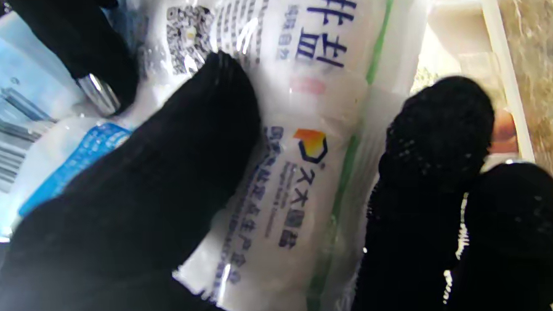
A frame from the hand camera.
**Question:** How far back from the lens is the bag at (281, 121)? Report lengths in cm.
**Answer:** 8.8

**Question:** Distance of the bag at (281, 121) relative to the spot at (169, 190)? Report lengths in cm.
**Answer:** 3.3

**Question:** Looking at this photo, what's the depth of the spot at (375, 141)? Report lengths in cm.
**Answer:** 8.9

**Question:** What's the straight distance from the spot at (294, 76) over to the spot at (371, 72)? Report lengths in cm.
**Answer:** 2.0

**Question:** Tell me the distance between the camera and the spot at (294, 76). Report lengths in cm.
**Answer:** 8.8

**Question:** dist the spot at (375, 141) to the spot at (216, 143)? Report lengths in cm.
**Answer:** 4.2

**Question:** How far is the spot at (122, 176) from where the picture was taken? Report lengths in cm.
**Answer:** 7.0

